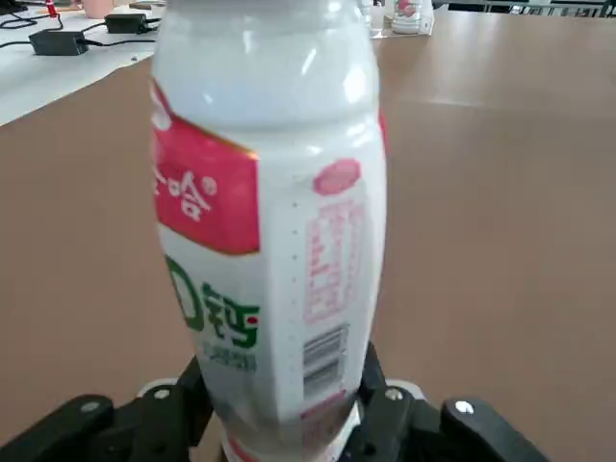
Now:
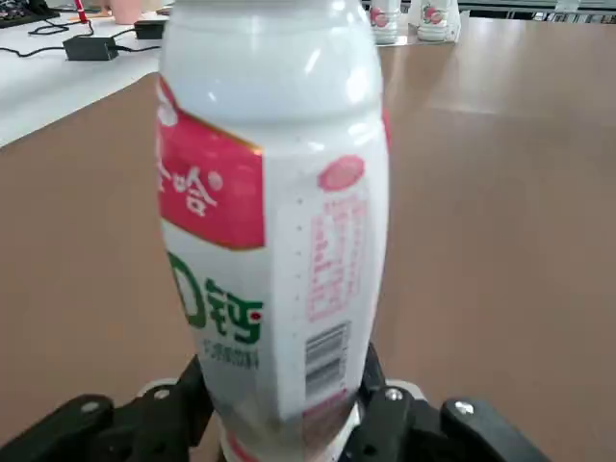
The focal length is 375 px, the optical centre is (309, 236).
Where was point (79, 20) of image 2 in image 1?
[48, 14]
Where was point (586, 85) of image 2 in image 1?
[558, 76]
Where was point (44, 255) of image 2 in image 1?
[5, 255]
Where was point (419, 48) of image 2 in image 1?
[393, 41]
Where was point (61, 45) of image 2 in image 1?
[27, 40]
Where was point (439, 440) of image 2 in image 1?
on the gripper
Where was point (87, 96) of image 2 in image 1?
[55, 92]
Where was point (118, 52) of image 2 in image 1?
[88, 46]
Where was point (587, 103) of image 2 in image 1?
[559, 94]
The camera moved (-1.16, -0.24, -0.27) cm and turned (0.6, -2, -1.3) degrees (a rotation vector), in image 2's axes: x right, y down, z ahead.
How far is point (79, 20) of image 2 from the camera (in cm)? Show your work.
Same point in image 1: (48, 14)
Lens distortion: small
Without the rotation = (48, 14) rotated by (-0.6, 2, 1.3) degrees = (73, 19)
Shift in x = 73 − 79 = -6 px, too small to triangulate
Depth by eye ≈ 101.6 cm
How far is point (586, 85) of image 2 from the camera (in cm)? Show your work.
Same point in image 1: (558, 76)
Lens distortion: small
Without the rotation = (558, 76) rotated by (-0.6, 2, 1.3) degrees = (580, 83)
Shift in x = 580 − 586 = -6 px, too small to triangulate
Depth by eye ≈ 58.3 cm
